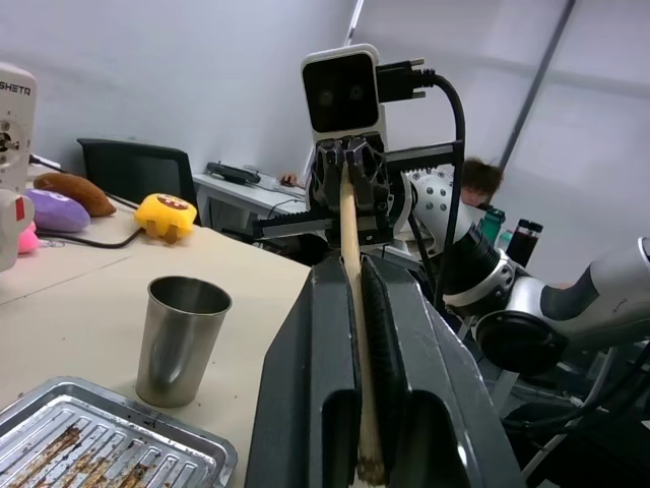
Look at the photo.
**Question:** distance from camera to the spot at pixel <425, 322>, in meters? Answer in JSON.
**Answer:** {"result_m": 0.068}

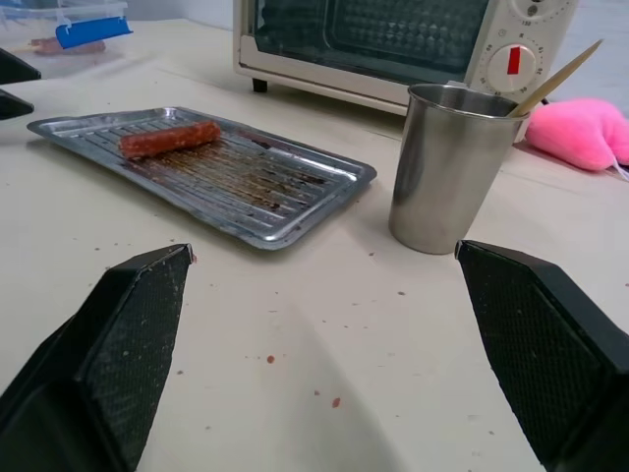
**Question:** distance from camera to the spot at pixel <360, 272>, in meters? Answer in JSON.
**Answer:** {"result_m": 0.225}

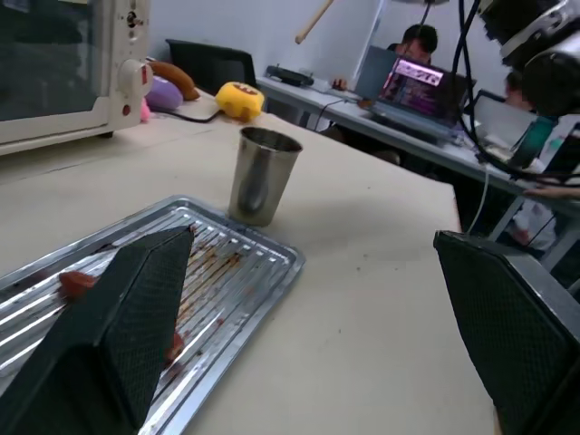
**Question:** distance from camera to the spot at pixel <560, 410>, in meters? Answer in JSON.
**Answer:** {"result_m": 0.060}

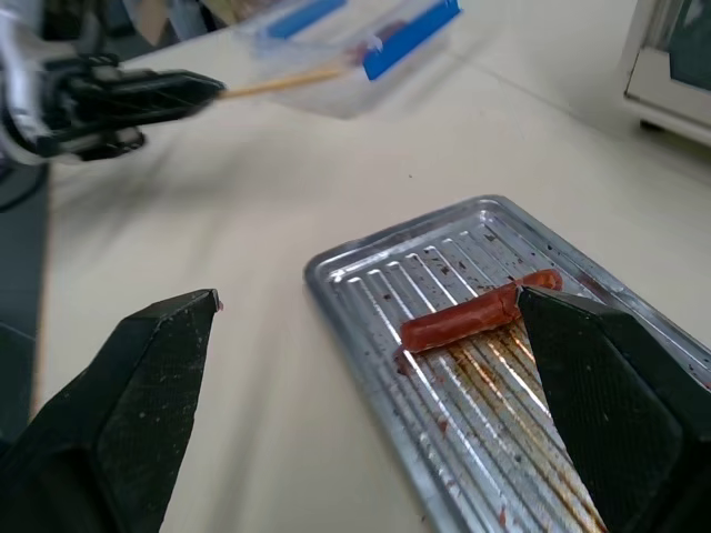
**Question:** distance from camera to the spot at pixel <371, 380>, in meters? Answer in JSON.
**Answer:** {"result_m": 0.211}

